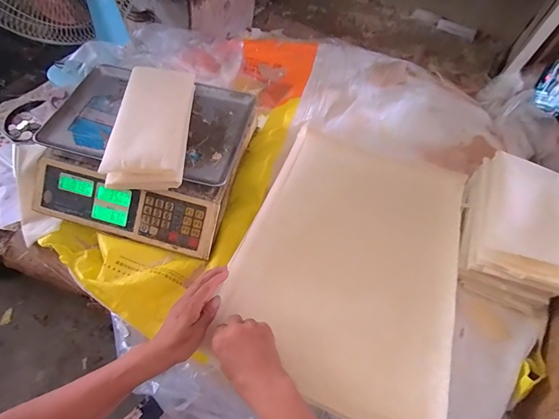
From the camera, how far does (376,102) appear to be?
0.772 m

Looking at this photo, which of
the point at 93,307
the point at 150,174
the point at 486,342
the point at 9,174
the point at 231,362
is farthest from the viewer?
the point at 93,307

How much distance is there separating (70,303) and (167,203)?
0.675 m

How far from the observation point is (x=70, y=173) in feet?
1.662

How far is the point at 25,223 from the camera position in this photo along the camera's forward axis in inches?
21.46

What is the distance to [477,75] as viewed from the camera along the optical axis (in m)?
1.000

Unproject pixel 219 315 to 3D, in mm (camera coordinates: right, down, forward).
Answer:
(-92, 158, 467)

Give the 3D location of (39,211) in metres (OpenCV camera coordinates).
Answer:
(-0.428, 0.004, 0.518)

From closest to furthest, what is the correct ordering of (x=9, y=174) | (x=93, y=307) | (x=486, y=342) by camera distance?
(x=486, y=342), (x=9, y=174), (x=93, y=307)

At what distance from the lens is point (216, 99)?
0.611 metres

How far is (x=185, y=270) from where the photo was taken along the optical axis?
20.22 inches

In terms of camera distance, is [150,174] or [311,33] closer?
[150,174]

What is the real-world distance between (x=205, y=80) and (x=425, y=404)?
714 millimetres

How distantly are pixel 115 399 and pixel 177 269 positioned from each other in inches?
7.75

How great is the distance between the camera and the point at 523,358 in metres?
0.502

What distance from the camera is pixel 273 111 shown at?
0.711m

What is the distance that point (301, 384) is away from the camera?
0.451 metres

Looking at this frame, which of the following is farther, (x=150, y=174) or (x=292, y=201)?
(x=292, y=201)

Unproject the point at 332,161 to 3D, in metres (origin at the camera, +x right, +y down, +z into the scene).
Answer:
(0.105, -0.099, 0.676)

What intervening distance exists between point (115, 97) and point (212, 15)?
38.5 centimetres

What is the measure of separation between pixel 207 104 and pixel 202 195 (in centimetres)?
20.7

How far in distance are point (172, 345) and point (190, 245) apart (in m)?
0.168
